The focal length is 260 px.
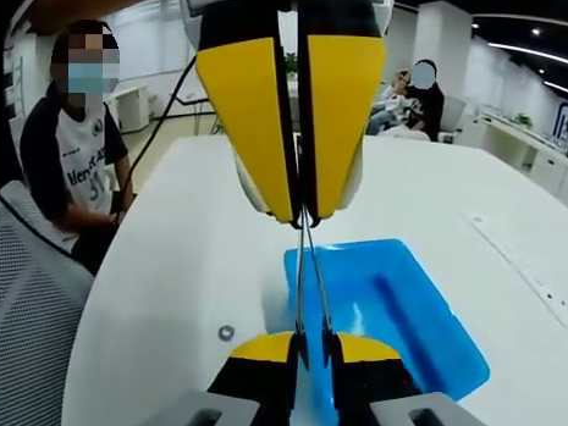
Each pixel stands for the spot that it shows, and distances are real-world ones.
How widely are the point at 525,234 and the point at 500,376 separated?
1.145 ft

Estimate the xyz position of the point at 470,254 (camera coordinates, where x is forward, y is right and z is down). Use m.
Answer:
(0.298, 0.266, 0.060)

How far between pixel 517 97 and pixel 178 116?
6670mm

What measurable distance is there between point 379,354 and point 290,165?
0.073m

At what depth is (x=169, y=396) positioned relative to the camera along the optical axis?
15.2 centimetres

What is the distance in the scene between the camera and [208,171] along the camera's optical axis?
0.493m

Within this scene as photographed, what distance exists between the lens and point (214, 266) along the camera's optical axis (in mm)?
280

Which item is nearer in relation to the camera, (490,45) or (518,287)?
(518,287)

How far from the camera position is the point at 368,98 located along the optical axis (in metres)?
0.055

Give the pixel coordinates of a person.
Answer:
(77, 150)

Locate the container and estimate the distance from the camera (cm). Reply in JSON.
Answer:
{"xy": [413, 324], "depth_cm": 20.3}

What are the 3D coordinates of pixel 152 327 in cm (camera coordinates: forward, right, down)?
(20.5, -12.8, 10.6)

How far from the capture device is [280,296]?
24.9 centimetres

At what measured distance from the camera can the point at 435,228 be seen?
35.2 cm

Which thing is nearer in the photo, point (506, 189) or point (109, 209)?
point (506, 189)

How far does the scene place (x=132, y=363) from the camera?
0.557 feet

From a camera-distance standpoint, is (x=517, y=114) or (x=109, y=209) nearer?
(x=109, y=209)

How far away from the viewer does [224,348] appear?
196 millimetres

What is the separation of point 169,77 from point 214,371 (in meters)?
4.566
